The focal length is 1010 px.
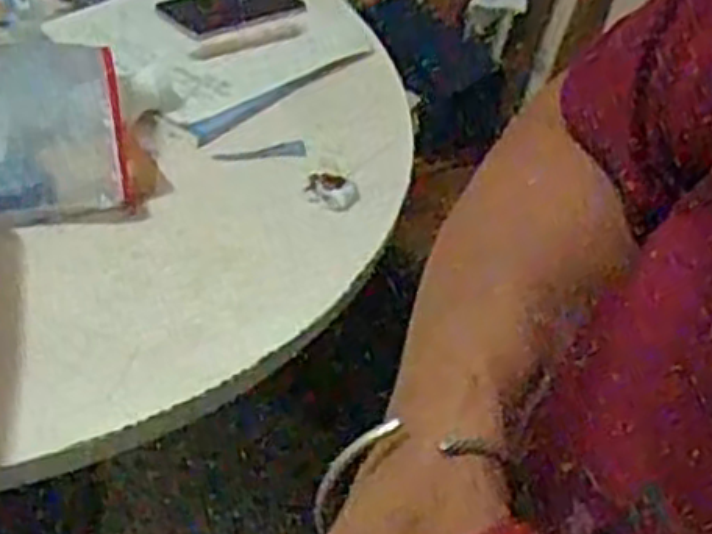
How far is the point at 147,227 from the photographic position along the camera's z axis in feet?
2.55

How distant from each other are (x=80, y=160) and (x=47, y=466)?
269mm

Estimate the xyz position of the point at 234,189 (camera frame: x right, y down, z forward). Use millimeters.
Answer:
(-101, -64, 836)

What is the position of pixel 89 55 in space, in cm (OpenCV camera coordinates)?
(-22.2, -17.8, 82.6)

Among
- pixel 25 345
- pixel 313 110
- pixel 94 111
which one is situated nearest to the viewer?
pixel 25 345

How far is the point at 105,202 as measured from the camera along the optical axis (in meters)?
0.77

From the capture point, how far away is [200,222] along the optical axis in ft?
2.62

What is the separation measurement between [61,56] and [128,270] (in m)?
0.21

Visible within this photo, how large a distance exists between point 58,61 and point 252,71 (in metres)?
0.22

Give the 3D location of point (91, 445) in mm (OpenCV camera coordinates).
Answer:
(-166, 113, 620)

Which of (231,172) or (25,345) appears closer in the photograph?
(25,345)

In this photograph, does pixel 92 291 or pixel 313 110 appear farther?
pixel 313 110

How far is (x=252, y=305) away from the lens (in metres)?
0.74

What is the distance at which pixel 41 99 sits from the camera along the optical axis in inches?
30.61

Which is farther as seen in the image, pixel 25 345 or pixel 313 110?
pixel 313 110

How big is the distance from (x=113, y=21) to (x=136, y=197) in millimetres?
270

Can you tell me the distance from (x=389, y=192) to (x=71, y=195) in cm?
26.3

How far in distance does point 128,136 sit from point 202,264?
146mm

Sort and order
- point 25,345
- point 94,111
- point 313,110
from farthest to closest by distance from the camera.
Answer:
1. point 313,110
2. point 94,111
3. point 25,345

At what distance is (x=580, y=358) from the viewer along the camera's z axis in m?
0.32

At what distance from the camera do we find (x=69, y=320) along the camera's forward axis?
2.244 ft

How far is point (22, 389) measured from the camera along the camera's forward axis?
626mm

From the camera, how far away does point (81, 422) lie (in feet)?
2.04
